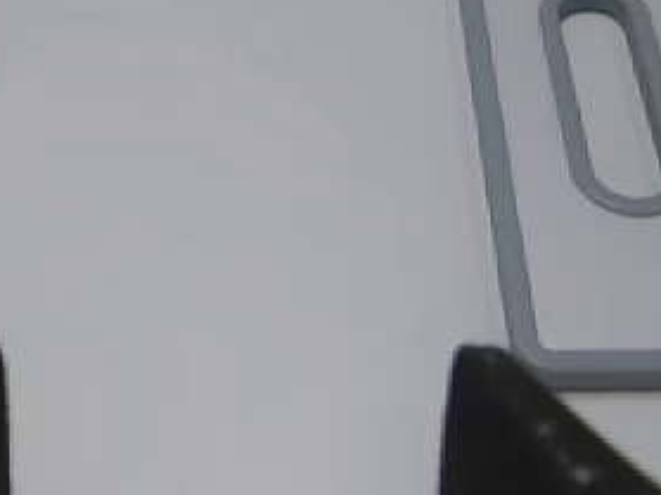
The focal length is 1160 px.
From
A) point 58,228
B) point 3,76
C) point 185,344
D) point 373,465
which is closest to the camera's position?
point 373,465

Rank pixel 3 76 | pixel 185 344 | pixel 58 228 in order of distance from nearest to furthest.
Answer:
pixel 185 344 < pixel 58 228 < pixel 3 76

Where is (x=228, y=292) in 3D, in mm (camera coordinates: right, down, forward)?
(-34, 15, 387)

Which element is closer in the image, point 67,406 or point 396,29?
point 67,406

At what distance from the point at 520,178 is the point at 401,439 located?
0.103m

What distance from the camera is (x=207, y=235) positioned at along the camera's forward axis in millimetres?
400

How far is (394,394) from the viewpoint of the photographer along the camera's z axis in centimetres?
36.6

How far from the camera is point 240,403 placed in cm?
36.5

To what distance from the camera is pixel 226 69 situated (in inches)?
17.40

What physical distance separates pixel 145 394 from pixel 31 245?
0.238 ft

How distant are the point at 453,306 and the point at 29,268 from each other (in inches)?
5.63

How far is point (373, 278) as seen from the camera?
15.31 inches

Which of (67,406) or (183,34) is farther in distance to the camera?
(183,34)

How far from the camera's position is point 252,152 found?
42.0cm

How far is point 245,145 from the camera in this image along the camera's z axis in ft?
1.381

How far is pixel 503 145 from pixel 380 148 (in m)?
0.042

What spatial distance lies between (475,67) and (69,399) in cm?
19.0

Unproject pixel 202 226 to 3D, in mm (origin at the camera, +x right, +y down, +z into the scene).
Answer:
(-44, -7, 402)

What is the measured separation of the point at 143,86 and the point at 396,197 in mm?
109

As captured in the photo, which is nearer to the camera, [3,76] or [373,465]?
[373,465]

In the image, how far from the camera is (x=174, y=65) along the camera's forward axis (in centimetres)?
44.4

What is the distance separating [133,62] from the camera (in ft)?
1.463

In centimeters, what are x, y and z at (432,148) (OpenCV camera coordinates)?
(3.6, -3.6, 41.8)
